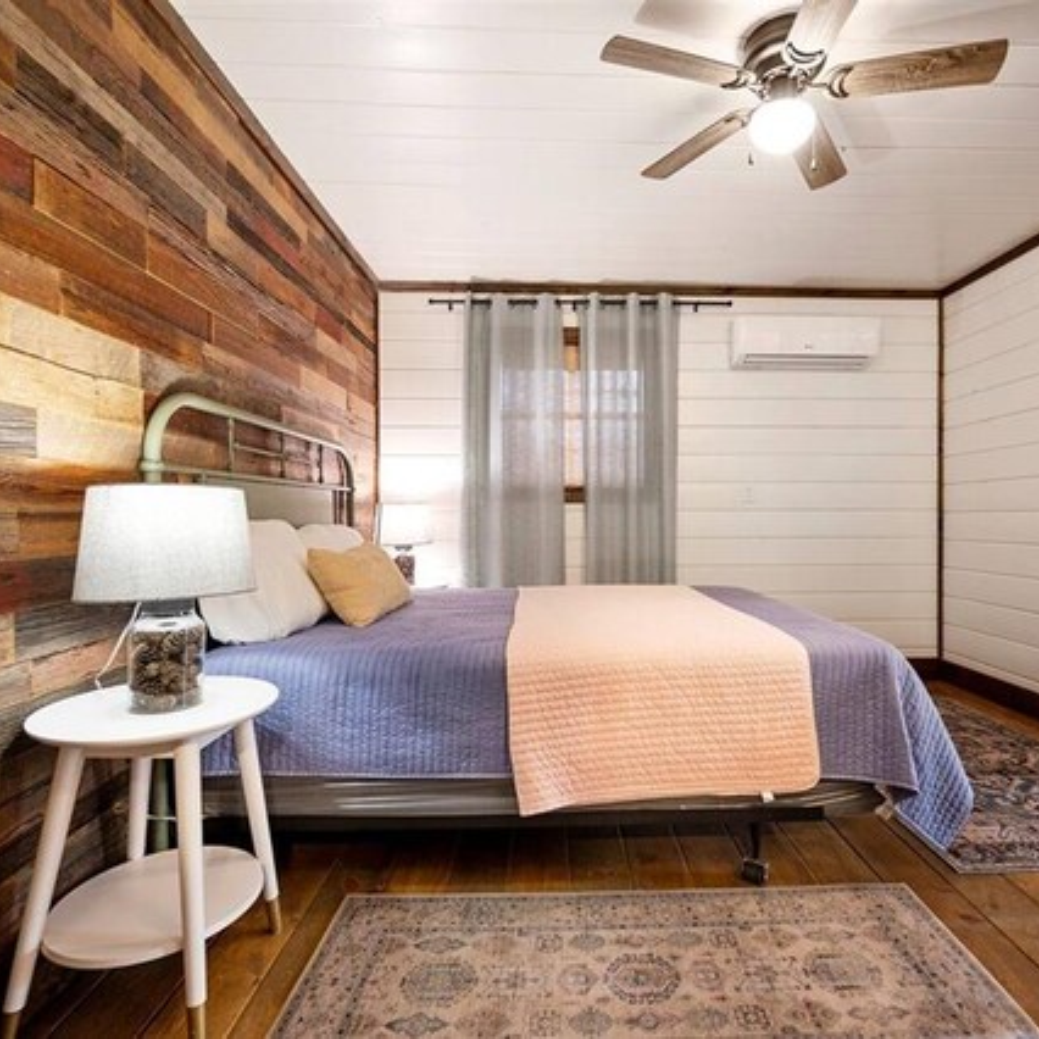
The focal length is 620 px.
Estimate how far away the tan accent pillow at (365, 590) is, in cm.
212.9
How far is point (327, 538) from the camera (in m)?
2.482
